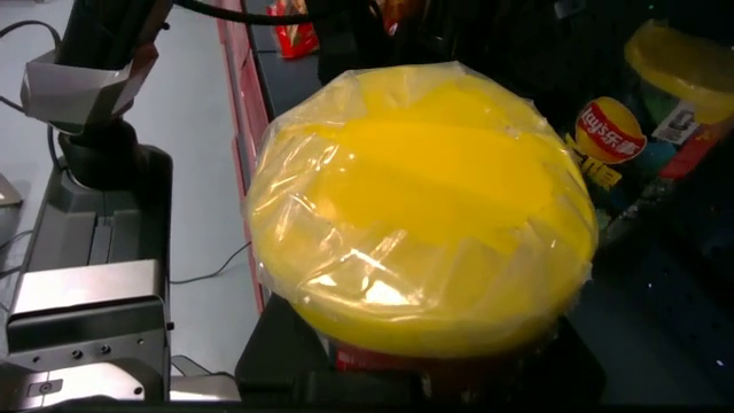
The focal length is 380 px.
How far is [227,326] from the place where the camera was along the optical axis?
3.723 ft

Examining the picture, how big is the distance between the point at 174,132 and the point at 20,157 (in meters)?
0.552

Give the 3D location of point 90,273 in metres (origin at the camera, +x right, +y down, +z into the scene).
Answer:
(-0.305, 0.071, 0.418)

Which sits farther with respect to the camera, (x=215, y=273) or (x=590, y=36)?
(x=215, y=273)

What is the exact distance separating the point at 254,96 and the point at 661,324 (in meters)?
0.497

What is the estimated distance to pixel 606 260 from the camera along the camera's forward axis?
14.11 inches

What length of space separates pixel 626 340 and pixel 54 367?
0.534 meters

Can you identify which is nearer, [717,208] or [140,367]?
[717,208]

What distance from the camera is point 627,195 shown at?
9.81 inches

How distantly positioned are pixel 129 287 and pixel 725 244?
55.8cm

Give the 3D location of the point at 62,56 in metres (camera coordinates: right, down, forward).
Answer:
(-0.280, -0.143, 0.347)

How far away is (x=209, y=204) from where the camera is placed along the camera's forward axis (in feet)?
4.578

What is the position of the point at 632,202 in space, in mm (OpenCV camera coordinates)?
(185, -5, 254)

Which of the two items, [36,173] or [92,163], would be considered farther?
[36,173]

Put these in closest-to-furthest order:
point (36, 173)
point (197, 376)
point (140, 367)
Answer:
point (140, 367) < point (197, 376) < point (36, 173)

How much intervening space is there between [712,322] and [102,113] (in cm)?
58.9

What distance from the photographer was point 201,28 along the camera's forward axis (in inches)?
84.90

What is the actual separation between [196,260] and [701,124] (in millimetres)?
1310

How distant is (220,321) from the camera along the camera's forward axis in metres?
1.143

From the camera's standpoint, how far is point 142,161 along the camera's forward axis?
0.518 metres

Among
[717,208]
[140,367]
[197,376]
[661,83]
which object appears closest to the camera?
[661,83]

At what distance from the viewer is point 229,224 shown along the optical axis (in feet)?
4.420

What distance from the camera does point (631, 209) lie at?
262 mm
